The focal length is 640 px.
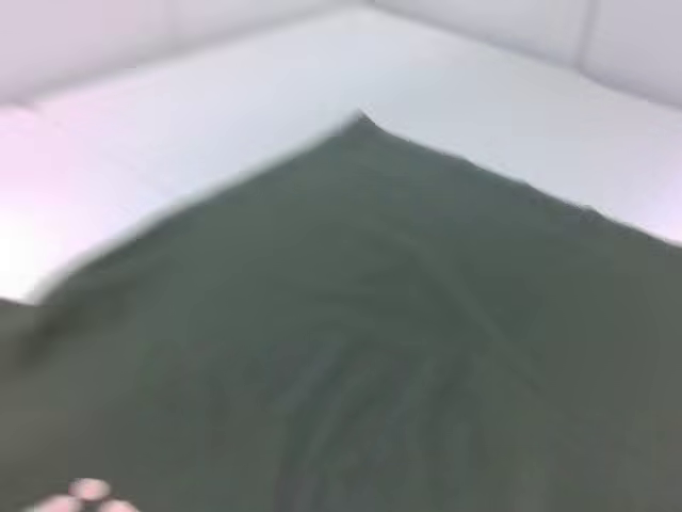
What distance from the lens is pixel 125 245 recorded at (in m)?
0.518

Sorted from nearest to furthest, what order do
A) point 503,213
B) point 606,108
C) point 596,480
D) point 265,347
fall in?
point 596,480, point 265,347, point 503,213, point 606,108

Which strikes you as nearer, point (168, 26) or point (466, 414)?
point (466, 414)

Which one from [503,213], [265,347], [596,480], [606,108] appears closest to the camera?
[596,480]

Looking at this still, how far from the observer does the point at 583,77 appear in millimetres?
861

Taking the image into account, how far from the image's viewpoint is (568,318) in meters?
0.486

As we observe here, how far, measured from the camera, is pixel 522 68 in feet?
2.869

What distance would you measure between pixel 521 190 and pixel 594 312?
0.575ft

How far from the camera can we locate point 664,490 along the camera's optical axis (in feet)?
1.220

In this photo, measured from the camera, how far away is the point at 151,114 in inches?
27.73

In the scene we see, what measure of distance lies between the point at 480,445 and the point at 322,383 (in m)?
0.105

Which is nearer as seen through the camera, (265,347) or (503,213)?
(265,347)

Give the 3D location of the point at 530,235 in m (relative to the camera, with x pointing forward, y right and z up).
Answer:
(0.572, 0.162, 0.021)

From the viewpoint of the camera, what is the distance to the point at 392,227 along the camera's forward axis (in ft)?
1.857

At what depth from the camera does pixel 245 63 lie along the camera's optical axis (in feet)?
2.728

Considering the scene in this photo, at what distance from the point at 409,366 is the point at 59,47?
610 millimetres

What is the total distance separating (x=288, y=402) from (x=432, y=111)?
0.462 metres

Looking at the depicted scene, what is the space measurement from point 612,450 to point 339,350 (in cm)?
18.0

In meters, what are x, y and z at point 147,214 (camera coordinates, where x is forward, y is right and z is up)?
(0.557, -0.171, 0.038)

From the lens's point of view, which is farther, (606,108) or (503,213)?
(606,108)

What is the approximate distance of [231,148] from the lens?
0.657m

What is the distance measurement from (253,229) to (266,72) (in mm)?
340

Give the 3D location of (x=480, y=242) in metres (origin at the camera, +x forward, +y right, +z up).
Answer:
(0.558, 0.115, 0.014)
